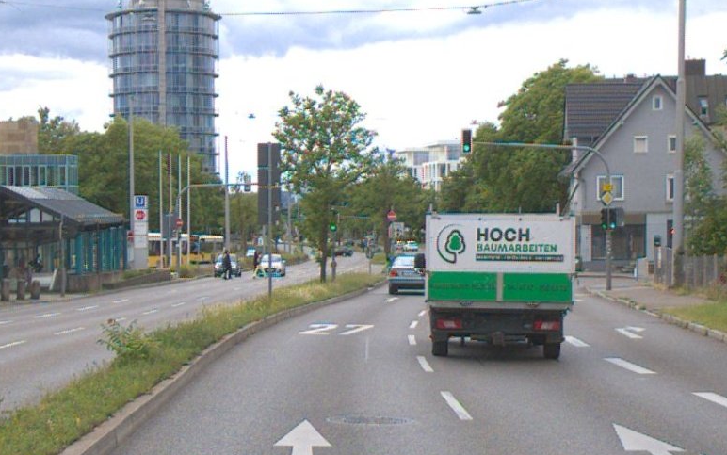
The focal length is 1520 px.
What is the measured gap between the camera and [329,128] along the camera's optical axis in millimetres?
57000

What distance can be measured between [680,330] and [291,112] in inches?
1110

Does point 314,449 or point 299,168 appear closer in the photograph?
point 314,449

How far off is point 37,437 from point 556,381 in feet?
32.4

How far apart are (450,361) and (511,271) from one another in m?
1.68

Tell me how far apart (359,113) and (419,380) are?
39.0m

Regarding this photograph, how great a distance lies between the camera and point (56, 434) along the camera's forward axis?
10801 millimetres

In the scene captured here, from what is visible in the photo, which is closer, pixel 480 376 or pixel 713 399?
pixel 713 399

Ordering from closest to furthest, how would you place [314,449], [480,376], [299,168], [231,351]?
[314,449] → [480,376] → [231,351] → [299,168]

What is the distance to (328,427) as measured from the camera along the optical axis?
13.6 m

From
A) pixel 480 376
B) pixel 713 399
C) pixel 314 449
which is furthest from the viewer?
pixel 480 376

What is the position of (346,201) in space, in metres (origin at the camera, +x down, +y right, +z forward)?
(-1.04, -0.71, 63.18)

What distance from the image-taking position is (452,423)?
14.1 metres

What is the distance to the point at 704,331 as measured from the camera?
99.8 feet

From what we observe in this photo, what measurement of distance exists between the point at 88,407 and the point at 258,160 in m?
26.7

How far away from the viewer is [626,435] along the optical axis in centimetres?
1320

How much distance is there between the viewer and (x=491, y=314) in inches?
919

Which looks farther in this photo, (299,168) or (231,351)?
(299,168)

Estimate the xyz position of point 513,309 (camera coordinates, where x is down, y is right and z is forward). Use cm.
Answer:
(113, 216, 2199)

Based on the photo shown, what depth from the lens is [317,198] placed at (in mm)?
56571

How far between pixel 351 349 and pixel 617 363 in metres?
4.55

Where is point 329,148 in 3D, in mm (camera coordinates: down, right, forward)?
(-2826, -1298, 57131)

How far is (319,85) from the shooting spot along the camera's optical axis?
58.0 metres
